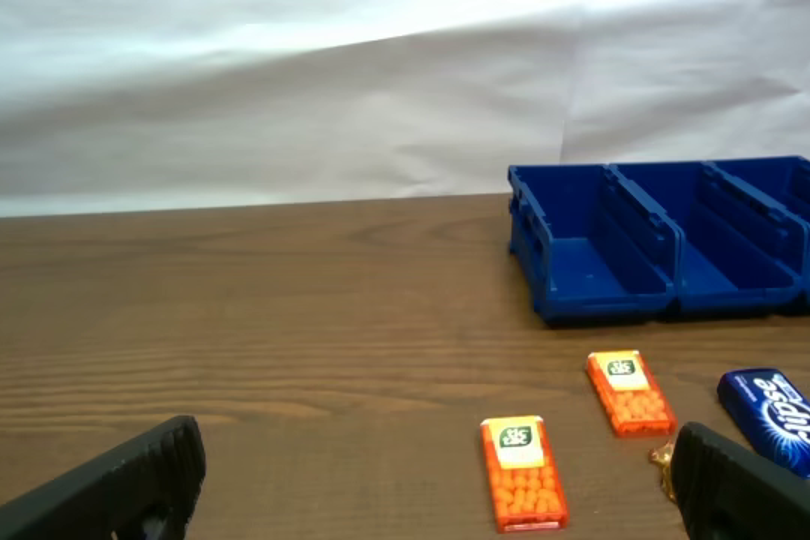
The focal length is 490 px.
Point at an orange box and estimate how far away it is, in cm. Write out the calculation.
Location: (522, 474)
Edge pixels: (490, 479), (554, 468)
Span in the image = sqrt((554 - 490)**2 + (479 - 468)**2) = 65 px
True span ~ 3.6 cm
Depth = focal length * true span / span in the image = 490 * 3.6 / 65 = 27.1 cm
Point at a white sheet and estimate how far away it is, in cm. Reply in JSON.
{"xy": [143, 105], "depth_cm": 54.5}
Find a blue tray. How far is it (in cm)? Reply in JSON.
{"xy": [645, 239], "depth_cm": 38.9}
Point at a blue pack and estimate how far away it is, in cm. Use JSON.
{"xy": [789, 434], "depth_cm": 27.2}
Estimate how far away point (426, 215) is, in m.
0.58
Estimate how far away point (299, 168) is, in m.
0.59
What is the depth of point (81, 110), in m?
0.54
